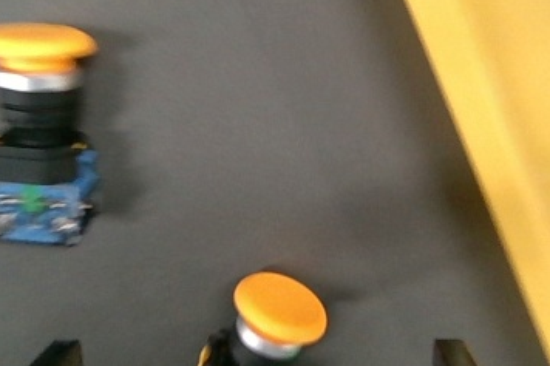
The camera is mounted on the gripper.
The yellow-capped button near (283, 311) has a width of 1.5 in.
The camera depth at the yellow-capped button near (283, 311) is 9.1 in.
